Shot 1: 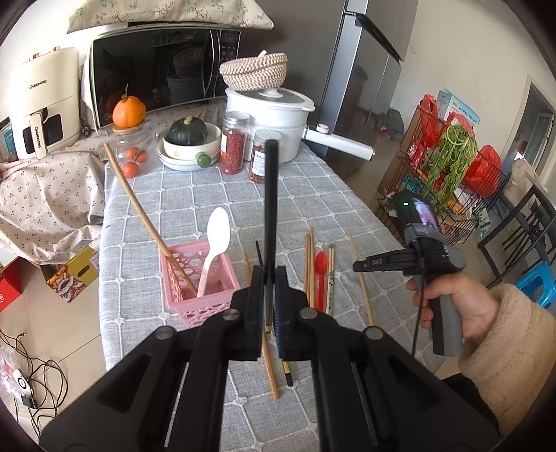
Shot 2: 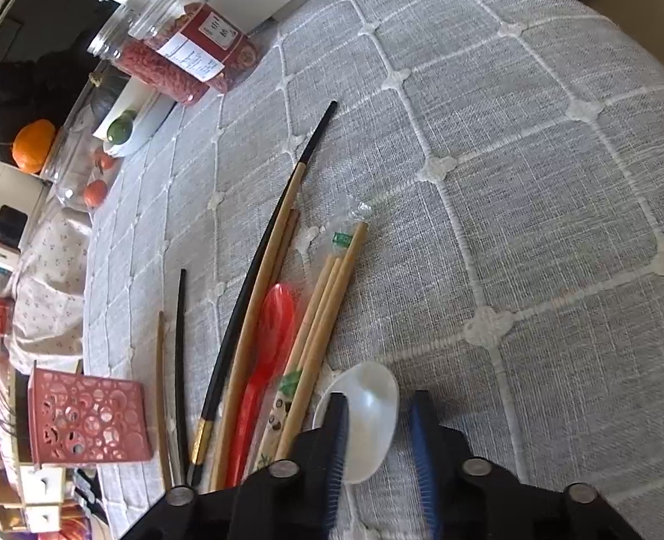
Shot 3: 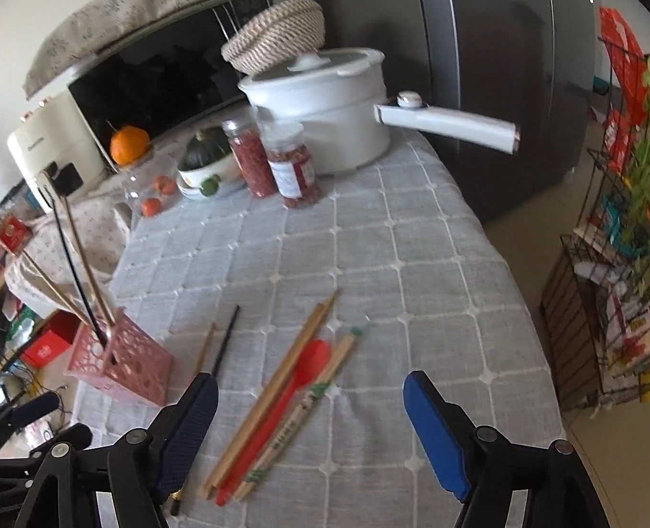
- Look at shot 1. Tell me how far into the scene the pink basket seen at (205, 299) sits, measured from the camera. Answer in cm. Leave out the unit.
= 19.8
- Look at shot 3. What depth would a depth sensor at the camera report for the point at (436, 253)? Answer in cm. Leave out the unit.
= 32.4
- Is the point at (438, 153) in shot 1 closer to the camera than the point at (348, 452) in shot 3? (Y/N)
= N
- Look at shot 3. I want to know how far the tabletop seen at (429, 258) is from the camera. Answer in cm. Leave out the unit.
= 32.1
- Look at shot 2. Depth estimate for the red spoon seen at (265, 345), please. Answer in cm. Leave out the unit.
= 16.0
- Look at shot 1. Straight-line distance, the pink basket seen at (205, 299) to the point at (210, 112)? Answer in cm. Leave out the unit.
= 64.7
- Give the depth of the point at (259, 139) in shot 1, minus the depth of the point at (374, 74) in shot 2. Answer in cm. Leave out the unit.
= 24.8
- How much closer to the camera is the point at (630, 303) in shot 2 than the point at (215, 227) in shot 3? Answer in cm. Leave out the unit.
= 36.6
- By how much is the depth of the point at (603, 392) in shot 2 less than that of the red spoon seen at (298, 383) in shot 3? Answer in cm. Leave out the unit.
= 17.6
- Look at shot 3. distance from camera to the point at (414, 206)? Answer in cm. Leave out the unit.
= 38.3
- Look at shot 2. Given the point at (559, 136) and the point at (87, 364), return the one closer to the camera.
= point at (559, 136)
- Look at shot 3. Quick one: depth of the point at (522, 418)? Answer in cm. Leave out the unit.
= 18.4
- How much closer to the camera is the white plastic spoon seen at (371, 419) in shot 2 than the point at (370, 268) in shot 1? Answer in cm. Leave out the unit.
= 12.5
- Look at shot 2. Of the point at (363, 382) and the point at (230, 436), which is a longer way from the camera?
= point at (230, 436)
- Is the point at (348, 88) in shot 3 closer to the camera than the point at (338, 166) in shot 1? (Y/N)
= Y
